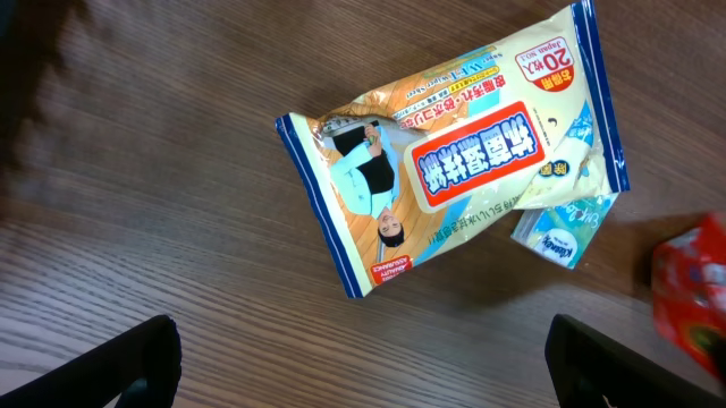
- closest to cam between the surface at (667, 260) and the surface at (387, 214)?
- the surface at (387, 214)
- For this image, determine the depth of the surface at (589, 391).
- 8.1 cm
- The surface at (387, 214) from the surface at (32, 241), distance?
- 24.3 cm
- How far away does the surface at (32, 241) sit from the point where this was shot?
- 24.9 cm
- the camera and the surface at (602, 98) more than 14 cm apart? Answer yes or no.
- yes
